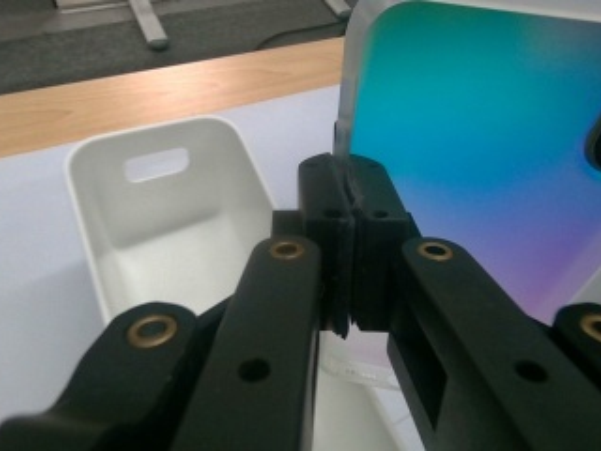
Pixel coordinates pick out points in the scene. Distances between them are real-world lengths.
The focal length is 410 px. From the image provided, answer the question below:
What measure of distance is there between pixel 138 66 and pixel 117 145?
49.05 inches

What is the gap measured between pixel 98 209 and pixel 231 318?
0.226 m

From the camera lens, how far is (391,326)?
0.087 m

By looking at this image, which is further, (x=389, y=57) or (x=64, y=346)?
(x=64, y=346)

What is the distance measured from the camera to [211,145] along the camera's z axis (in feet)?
0.860

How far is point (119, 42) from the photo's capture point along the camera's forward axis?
1.362m

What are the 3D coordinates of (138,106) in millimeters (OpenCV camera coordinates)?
(-157, -116, 396)

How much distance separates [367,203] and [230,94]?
0.369m

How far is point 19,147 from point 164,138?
7.57 inches

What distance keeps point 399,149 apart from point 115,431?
9.9 cm

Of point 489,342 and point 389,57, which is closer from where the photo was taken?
point 489,342

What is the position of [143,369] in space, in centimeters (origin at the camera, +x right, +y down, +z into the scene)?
(-2.1, 2.0, 5.5)

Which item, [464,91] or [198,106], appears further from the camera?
[198,106]

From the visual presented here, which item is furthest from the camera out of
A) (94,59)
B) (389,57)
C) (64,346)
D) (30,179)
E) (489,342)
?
(94,59)

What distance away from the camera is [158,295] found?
278 millimetres

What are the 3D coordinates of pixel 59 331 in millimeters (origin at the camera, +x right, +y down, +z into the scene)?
(-152, 67, 257)

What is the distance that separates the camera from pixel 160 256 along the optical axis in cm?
29.3

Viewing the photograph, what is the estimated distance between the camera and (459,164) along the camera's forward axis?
0.120 meters

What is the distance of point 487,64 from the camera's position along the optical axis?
100mm

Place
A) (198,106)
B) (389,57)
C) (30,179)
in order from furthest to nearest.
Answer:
(198,106), (30,179), (389,57)

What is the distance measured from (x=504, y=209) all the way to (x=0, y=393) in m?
0.279

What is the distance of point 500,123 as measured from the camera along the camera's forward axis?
10.9 centimetres

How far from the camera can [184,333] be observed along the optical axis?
0.062 m
